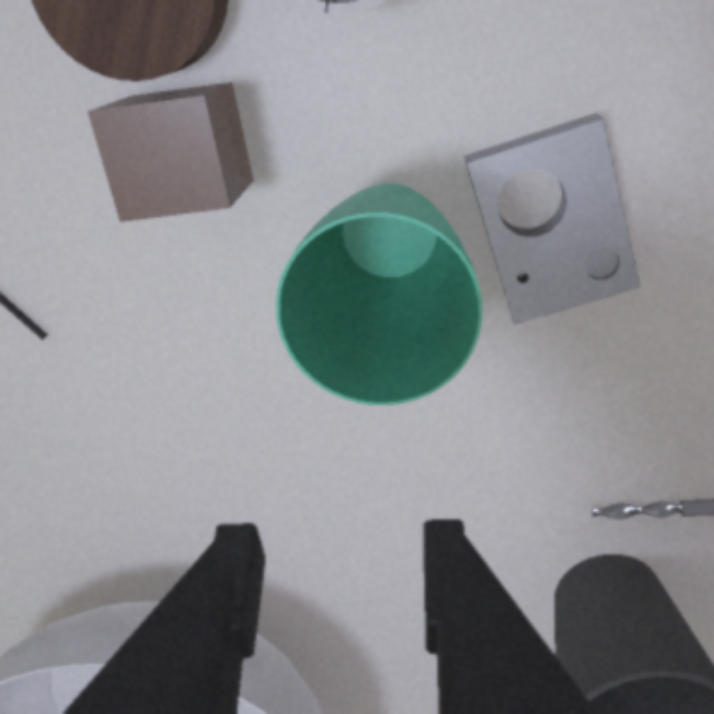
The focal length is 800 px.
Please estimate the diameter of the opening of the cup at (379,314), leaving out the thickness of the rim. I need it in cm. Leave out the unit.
5.6
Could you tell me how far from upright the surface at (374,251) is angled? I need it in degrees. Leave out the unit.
90
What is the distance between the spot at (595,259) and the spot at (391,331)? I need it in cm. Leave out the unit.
8.3
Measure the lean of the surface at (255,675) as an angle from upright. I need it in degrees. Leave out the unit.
7
